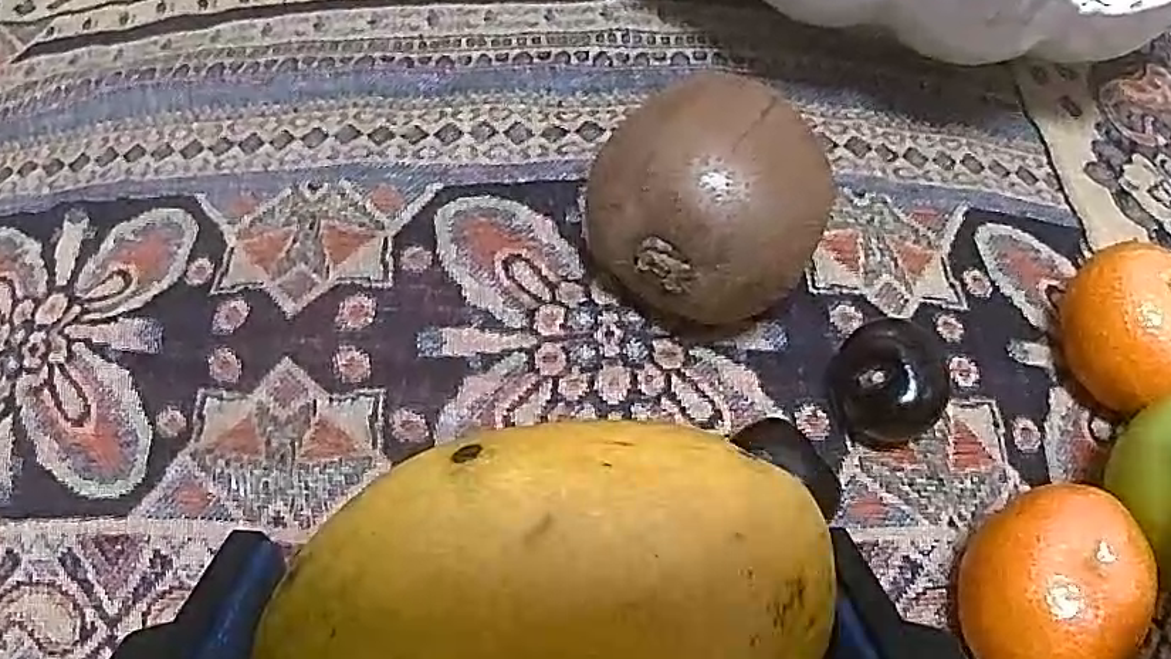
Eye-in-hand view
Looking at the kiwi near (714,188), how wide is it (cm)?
Maybe 5.4 cm.
